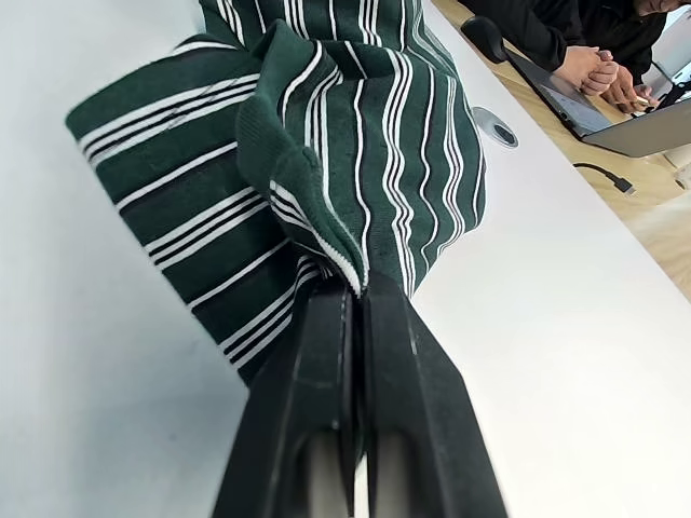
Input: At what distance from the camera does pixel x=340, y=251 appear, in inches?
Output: 3.4 inches
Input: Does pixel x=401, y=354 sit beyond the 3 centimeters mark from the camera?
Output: yep
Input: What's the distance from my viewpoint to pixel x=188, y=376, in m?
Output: 0.093 meters
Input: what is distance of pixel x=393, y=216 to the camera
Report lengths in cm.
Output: 14.4 centimeters
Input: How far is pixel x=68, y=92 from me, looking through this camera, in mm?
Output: 124 millimeters
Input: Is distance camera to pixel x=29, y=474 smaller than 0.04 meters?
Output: nope
